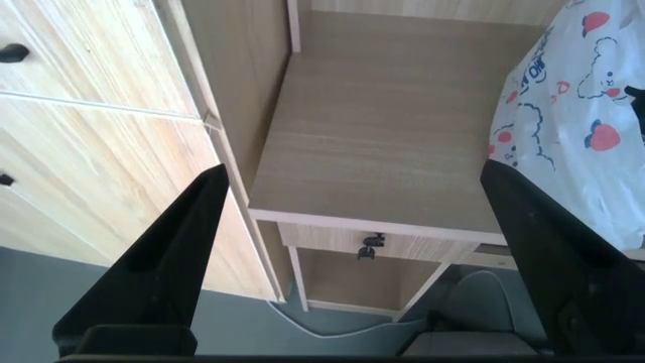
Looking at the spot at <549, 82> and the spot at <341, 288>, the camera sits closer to the spot at <549, 82>.
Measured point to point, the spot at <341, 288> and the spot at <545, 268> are 36 inches apart.
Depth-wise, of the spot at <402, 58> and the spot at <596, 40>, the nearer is the spot at <596, 40>.
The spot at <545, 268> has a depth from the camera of 4 inches.
